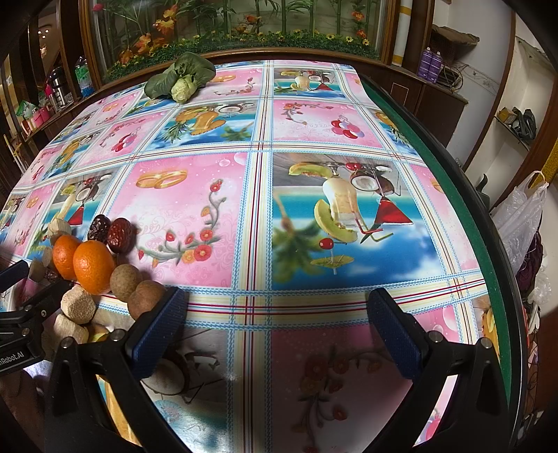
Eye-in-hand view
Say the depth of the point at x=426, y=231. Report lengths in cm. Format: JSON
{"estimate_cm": 13.8}
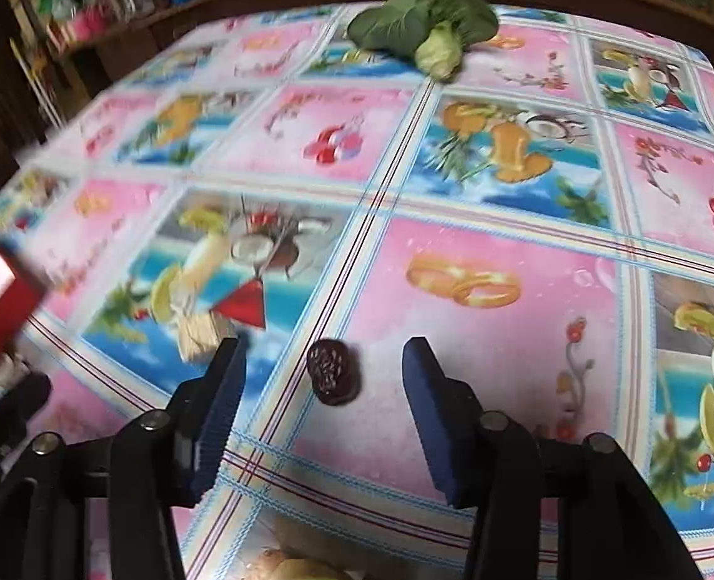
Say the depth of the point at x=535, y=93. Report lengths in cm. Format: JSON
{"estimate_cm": 26.0}
